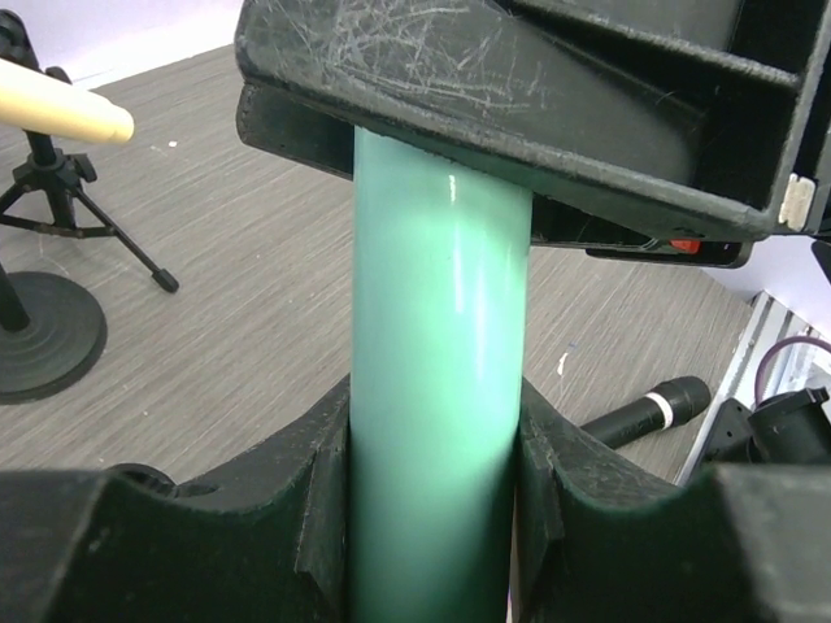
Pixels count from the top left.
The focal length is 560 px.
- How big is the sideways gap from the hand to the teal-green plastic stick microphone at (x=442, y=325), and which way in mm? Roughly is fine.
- 3 mm right
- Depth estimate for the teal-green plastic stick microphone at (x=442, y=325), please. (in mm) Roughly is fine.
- 92 mm
